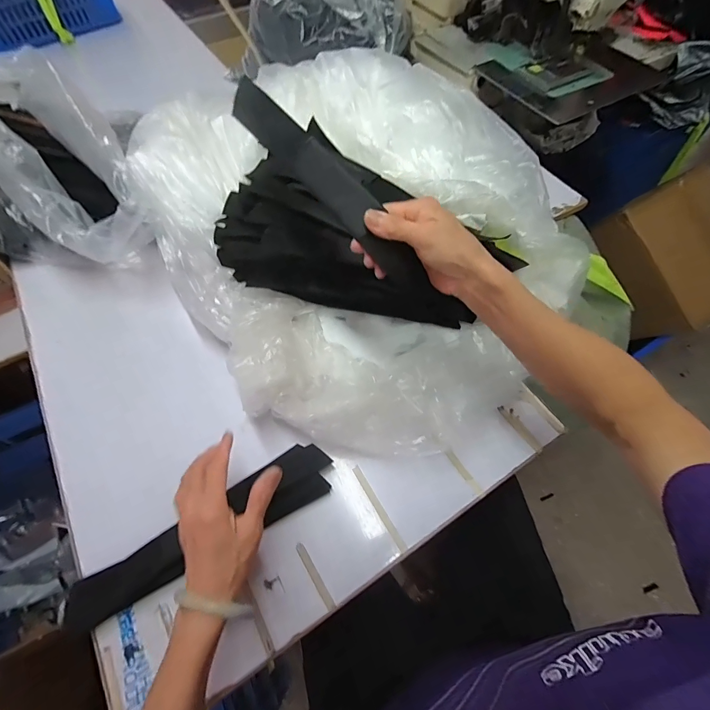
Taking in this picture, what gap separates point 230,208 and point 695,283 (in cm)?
152.2

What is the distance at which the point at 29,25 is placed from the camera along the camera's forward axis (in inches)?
38.21

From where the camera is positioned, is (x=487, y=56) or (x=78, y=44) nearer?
(x=487, y=56)

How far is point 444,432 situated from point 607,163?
151.4cm

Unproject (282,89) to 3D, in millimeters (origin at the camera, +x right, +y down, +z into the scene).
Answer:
(-132, -481, 648)

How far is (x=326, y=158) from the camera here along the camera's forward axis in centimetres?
33.7

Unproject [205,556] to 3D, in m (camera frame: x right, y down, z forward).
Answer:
(-0.127, 0.171, 0.305)

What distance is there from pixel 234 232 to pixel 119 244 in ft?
0.61

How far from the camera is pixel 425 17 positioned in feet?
3.06

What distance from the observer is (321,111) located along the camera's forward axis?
0.60m

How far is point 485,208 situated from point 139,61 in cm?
116.2

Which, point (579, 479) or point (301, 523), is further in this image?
point (579, 479)

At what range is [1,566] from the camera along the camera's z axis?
0.91 metres

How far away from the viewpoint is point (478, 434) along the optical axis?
1.609ft

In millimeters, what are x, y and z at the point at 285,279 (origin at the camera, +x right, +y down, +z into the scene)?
(-96, -105, 494)

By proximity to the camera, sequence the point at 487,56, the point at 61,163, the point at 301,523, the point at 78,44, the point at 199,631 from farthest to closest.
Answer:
the point at 78,44
the point at 487,56
the point at 61,163
the point at 301,523
the point at 199,631

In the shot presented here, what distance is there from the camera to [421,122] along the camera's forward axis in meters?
0.58

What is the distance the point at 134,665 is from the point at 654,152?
1928 mm

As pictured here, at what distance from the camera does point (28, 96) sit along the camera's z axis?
643 millimetres

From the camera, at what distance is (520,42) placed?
32.51 inches

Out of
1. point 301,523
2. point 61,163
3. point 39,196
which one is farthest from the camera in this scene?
point 61,163

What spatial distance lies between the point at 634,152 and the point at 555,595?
5.121ft

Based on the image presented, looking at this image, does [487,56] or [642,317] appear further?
[642,317]
